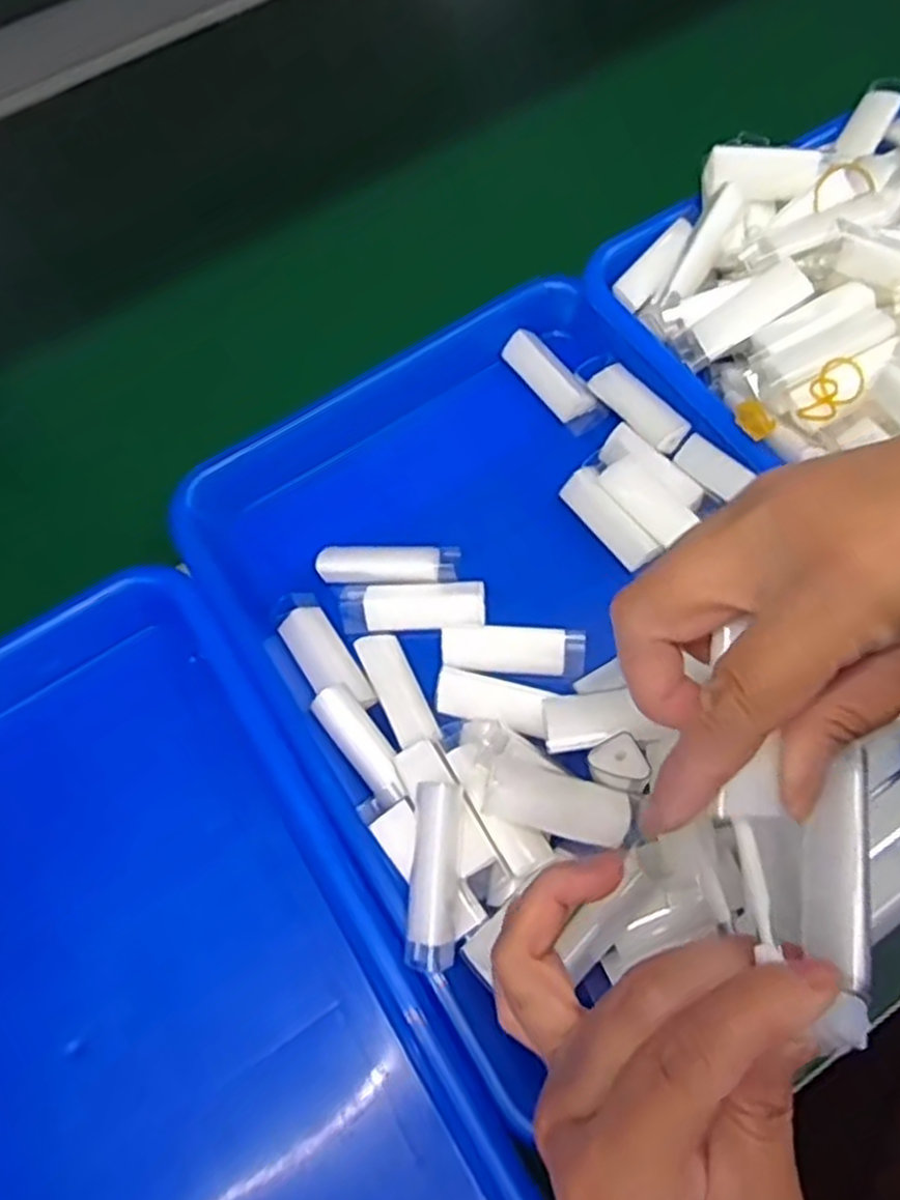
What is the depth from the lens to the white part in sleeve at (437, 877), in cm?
28.8
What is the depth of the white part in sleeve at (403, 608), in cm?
36.4
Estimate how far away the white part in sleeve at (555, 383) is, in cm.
41.7
